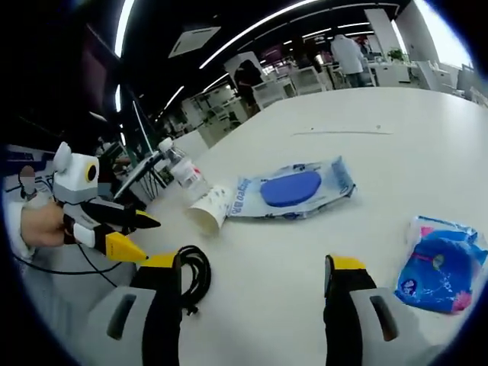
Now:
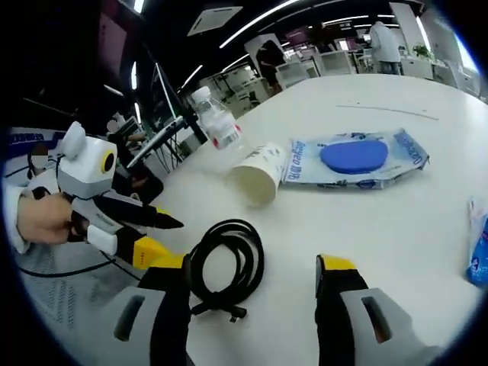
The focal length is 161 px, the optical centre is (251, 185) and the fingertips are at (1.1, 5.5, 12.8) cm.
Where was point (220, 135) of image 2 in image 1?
[182, 178]
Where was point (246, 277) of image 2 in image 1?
[200, 284]
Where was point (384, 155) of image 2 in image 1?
[316, 186]
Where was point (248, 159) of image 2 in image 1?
[199, 201]
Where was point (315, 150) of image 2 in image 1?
[258, 185]
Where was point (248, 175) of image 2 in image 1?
[198, 214]
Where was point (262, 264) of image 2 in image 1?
[207, 276]
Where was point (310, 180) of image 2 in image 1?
[248, 214]
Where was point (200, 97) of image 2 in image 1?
[163, 147]
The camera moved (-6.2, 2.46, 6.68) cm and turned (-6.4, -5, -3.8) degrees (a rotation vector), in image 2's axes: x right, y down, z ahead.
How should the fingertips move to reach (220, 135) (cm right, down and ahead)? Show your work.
Same point in image 1: (182, 178)
Lens distortion: too large to triangulate
Depth ≈ 25.6 cm
Right of the camera ≈ -5.1 cm
Down from the camera ≈ -8.4 cm
From the fingertips = (right, down, depth) − fingertips = (-5.1, -8.4, 25.6) − (1.1, 5.5, 12.8) = (-6.2, -13.9, 12.8) cm
If I closed now, would that point be between the fingertips? no
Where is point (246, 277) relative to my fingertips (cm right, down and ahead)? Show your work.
Same point in image 1: (200, 284)
Lens distortion: too large to triangulate
Depth ≈ 14.3 cm
Right of the camera ≈ -0.5 cm
Down from the camera ≈ 9.2 cm
From the fingertips = (right, down, depth) − fingertips = (-0.5, 9.2, 14.3) − (1.1, 5.5, 12.8) = (-1.6, 3.7, 1.5) cm
If I closed now, would that point be between the fingertips? no
